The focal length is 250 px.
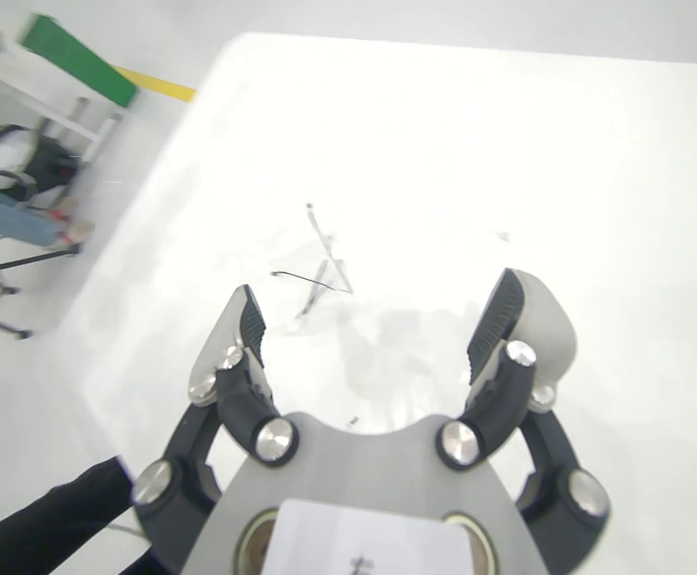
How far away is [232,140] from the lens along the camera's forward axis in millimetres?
349

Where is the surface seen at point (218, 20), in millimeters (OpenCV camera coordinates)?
(-1068, -1758, 1719)

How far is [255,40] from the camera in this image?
0.39 metres

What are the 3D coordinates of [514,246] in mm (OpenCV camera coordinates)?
(121, -19, 201)

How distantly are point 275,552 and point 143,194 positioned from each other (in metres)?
0.52

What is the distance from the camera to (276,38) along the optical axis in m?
0.37

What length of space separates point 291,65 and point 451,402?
460 mm

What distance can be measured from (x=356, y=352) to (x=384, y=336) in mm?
30

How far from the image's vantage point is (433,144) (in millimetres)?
246

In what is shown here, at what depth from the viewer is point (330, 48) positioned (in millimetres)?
327

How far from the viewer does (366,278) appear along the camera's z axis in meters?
0.24

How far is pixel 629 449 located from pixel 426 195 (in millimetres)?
232

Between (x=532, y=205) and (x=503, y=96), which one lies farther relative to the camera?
(x=503, y=96)

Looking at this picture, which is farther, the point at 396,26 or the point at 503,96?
the point at 396,26

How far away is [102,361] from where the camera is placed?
333mm

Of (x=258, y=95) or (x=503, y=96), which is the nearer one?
(x=503, y=96)

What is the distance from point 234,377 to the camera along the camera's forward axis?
76 millimetres
